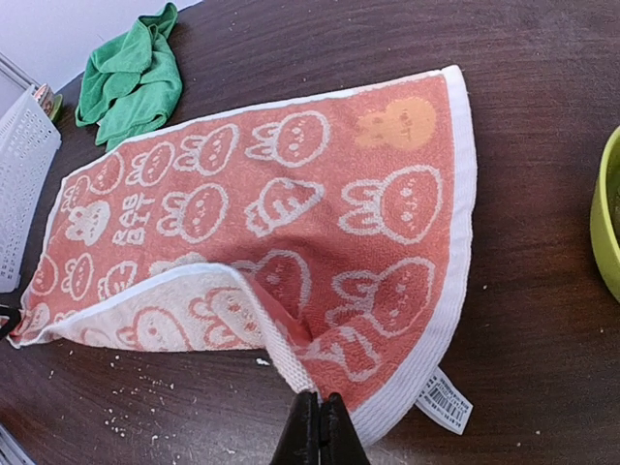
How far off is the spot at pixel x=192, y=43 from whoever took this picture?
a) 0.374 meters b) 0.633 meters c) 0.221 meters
a
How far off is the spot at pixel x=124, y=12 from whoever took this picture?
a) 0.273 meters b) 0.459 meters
b
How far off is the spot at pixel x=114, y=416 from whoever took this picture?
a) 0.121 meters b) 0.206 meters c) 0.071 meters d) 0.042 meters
b
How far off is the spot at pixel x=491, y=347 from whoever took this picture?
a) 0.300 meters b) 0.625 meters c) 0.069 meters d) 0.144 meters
d
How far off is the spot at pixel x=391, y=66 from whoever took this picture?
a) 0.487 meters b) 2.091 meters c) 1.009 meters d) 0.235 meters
d
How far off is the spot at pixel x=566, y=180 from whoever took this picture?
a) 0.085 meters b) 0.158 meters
b
